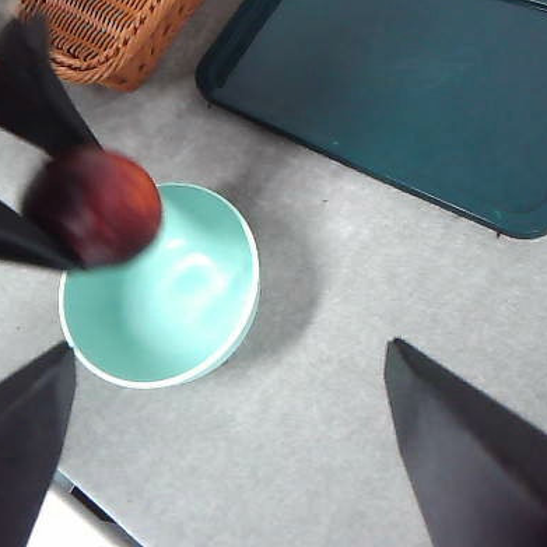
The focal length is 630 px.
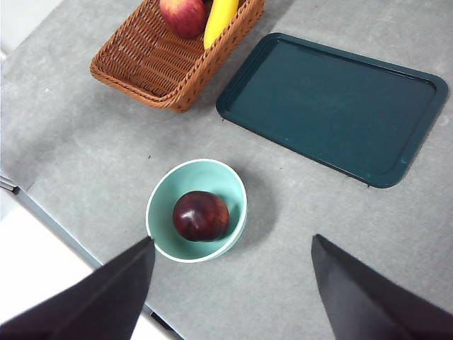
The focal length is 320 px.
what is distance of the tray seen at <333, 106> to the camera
41.8 cm from the camera.
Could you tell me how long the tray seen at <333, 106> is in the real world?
About 27.1 cm, I think.
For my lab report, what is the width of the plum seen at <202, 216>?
I'd put it at 6.5 cm.
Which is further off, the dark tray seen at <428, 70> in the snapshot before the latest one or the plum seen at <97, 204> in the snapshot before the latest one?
The dark tray is farther.
